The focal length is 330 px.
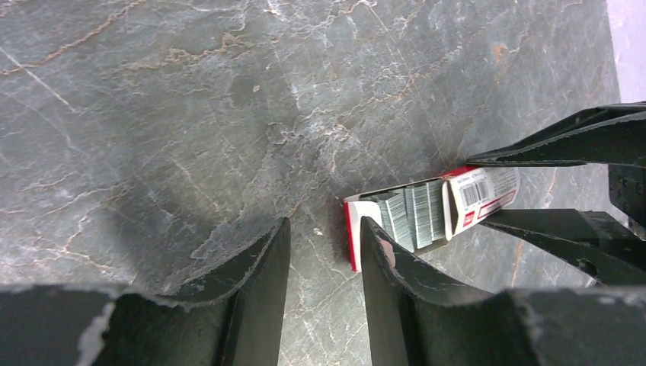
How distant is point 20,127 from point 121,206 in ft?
0.12

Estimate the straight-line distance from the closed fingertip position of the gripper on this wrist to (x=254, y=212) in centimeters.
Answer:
3.2

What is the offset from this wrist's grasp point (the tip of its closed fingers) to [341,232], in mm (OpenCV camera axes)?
(9, 7, 25)

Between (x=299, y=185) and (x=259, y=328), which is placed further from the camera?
(x=299, y=185)

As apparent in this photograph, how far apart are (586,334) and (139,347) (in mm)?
45

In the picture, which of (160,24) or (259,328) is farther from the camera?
(160,24)

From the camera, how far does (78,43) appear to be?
0.369 ft

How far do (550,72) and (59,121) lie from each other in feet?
1.21

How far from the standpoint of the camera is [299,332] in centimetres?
16.0

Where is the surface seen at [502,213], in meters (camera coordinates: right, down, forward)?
(0.116, 0.019, 0.218)

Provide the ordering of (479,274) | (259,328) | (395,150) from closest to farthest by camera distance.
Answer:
(259,328) → (395,150) → (479,274)

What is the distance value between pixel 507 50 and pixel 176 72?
0.838 ft

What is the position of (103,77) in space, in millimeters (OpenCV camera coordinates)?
(-80, -38, 117)

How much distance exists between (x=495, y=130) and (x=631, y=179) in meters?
0.10

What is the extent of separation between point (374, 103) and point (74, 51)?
5.35 inches

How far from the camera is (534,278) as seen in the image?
0.953 ft

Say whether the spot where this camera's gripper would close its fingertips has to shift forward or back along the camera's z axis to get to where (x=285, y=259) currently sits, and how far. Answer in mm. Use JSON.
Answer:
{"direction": "back", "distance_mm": 24}

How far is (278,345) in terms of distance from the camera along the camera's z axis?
0.11 m

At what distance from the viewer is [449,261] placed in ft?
0.74

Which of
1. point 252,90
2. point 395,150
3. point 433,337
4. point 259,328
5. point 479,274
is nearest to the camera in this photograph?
point 433,337

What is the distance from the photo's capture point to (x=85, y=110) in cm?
11.4

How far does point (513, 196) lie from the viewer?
0.23 metres

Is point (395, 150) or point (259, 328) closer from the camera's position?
point (259, 328)

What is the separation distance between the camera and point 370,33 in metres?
0.18

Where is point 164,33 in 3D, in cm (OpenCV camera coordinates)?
(-6.4, -5.8, 12.7)

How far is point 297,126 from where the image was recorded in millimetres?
159

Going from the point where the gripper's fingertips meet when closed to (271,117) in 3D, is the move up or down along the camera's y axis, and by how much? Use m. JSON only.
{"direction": "up", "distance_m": 0.049}
